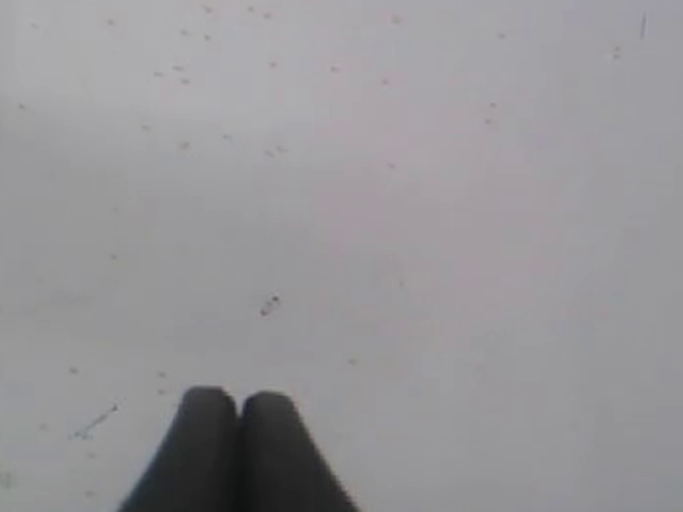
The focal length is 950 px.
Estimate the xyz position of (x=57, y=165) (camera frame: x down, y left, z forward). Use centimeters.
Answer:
(-3.1, 9.6, 31.6)

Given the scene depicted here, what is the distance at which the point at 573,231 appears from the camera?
33.4cm

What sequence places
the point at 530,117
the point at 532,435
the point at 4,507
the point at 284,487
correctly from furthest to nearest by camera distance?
the point at 530,117 > the point at 532,435 > the point at 4,507 > the point at 284,487

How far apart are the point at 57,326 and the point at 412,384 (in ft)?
0.380

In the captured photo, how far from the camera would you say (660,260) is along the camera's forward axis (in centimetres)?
33.6

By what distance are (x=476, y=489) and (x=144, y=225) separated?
136 mm

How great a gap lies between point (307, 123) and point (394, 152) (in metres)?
0.032

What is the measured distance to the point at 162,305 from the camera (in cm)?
30.8

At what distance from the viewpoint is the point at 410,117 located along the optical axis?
339mm

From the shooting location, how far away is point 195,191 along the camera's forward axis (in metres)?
0.320

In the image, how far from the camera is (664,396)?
12.69 inches

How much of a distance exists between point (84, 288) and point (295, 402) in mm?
78

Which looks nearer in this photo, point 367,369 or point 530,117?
point 367,369

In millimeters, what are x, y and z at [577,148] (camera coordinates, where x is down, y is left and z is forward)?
(-38, -81, 344)

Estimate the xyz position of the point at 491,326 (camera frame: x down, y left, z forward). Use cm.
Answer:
(2.3, -4.9, 32.1)

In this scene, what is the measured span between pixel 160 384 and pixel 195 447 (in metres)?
0.204

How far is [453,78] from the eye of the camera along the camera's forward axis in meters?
0.345

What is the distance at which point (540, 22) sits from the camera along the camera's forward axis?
1.169 ft

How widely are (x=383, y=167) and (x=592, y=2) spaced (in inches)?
4.06

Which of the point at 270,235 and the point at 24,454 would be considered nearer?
the point at 24,454

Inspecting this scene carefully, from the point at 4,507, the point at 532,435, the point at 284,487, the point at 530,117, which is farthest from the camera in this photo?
the point at 530,117

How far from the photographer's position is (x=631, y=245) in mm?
336

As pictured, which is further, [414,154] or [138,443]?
[414,154]
